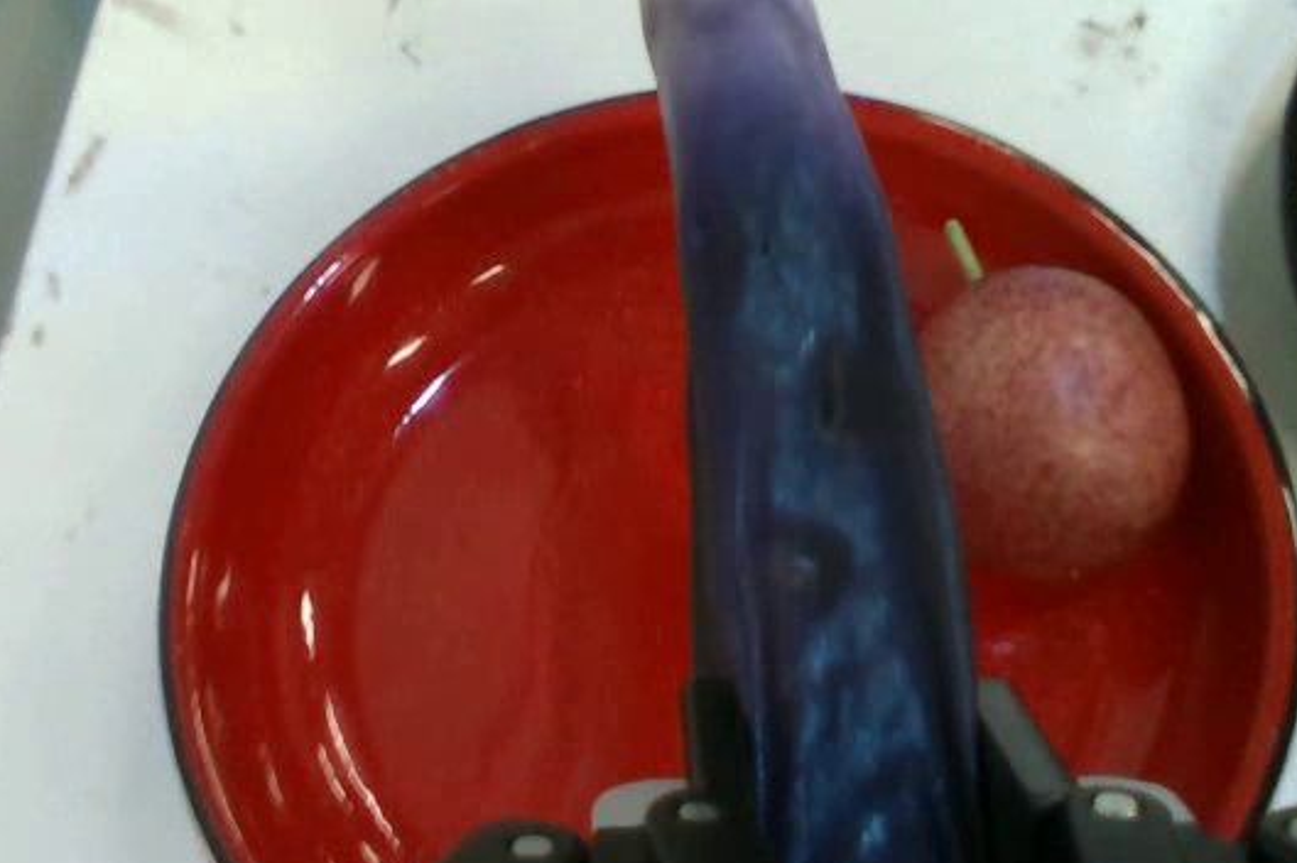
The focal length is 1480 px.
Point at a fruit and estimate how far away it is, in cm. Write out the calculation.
Pixel: (1057, 425)
Opposite edges: (1028, 267), (1097, 568)
Size in the image = sqrt((1097 - 1028)**2 + (568 - 267)**2) = 309 px
Physical size ~ 6.4 cm
Depth = focal length * physical size / size in the image = 1480 * 6.4 / 309 = 30.7 cm
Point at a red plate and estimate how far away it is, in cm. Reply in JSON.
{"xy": [459, 584], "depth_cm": 36.0}
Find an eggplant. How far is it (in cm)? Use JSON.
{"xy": [815, 533], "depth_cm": 17.4}
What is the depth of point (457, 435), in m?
0.374
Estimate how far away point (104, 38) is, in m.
0.447
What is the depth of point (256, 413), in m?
0.351
